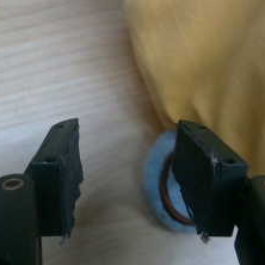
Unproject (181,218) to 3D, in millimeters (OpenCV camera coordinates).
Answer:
(24, 44, 134)

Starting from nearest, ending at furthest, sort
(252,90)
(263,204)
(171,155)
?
(263,204) < (252,90) < (171,155)

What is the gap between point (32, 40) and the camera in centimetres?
16.0

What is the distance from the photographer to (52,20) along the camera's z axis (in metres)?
0.167

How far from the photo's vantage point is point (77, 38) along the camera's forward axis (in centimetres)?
16.6

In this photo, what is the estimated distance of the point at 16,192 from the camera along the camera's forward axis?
0.065 metres

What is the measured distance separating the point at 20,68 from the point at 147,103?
80 mm

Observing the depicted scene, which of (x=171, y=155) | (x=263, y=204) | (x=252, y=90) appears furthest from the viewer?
(x=171, y=155)

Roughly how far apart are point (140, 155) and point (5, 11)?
130 mm

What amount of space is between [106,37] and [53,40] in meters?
0.035

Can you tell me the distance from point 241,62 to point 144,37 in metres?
0.048

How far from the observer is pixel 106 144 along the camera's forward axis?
0.145 meters

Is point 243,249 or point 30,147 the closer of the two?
point 243,249

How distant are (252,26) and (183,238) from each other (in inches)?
4.13

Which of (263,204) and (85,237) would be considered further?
(85,237)

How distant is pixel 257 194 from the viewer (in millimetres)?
70

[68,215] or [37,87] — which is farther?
[37,87]

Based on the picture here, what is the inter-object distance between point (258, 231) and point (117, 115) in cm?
10.2

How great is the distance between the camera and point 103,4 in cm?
18.0

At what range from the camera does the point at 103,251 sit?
125 millimetres

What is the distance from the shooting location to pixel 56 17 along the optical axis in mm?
168

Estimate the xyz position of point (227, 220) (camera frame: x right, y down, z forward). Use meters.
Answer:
(0.028, 0.026, 0.081)

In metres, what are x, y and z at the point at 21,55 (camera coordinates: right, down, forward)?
(-0.069, -0.048, 0.155)
